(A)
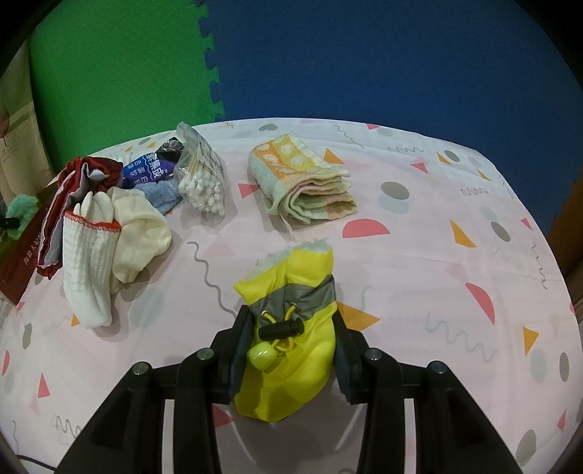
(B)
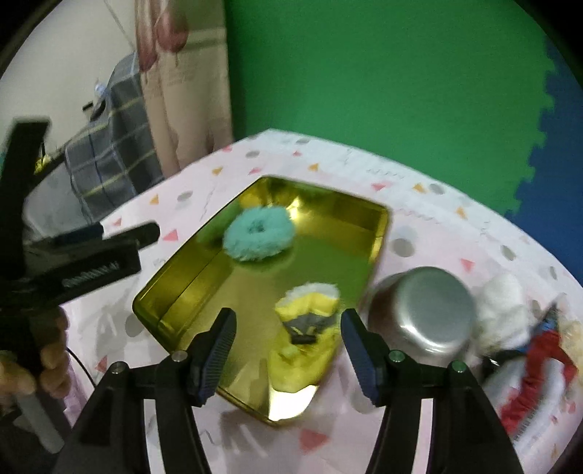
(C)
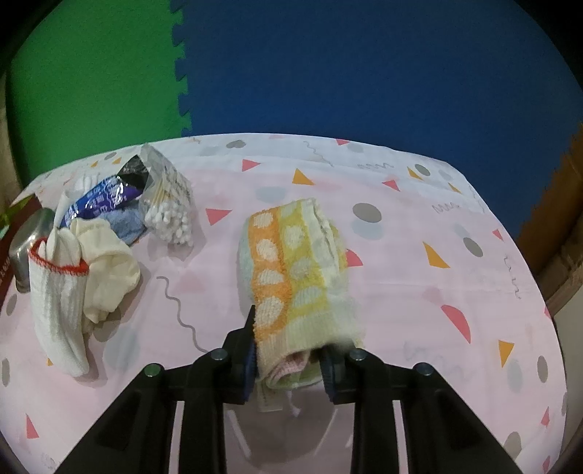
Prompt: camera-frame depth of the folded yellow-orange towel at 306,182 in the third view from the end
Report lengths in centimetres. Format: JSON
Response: {"value_cm": 14.7}

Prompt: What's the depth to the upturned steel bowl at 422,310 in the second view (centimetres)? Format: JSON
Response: {"value_cm": 15.4}

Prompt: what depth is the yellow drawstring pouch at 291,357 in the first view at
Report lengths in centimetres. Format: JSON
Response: {"value_cm": 8.6}

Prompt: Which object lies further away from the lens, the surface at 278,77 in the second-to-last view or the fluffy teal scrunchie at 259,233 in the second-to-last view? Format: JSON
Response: {"value": "surface at 278,77 in the second-to-last view"}

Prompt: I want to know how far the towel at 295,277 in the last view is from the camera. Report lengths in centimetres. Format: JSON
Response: {"value_cm": 11.8}

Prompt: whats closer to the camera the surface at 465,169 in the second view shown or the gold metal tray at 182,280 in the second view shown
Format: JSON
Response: {"value": "gold metal tray at 182,280 in the second view shown"}

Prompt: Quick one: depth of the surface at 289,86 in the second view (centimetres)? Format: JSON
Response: {"value_cm": 44.7}

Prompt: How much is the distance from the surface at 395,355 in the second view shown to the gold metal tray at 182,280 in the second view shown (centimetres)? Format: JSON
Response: {"value_cm": 21.9}

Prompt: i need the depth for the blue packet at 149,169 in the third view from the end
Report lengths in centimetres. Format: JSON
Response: {"value_cm": 17.6}

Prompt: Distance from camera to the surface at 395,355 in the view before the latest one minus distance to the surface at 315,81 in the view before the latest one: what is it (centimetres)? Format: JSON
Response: {"value_cm": -32.4}

